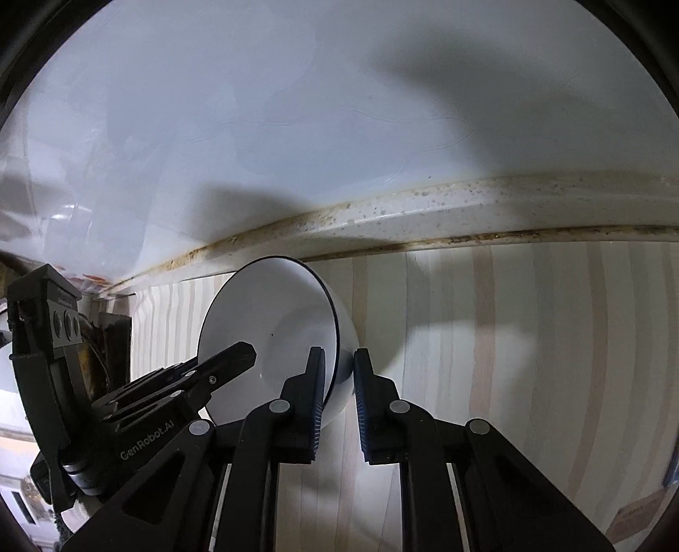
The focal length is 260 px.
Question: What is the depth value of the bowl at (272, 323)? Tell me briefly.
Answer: The scene depth at the bowl at (272, 323) is 17.9 cm.

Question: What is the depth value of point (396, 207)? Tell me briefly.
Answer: The scene depth at point (396, 207) is 14.2 cm.

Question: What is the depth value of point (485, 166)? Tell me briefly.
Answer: The scene depth at point (485, 166) is 11.2 cm.

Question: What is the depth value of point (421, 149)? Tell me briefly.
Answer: The scene depth at point (421, 149) is 11.1 cm.

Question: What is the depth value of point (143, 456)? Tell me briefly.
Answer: The scene depth at point (143, 456) is 8.7 cm.

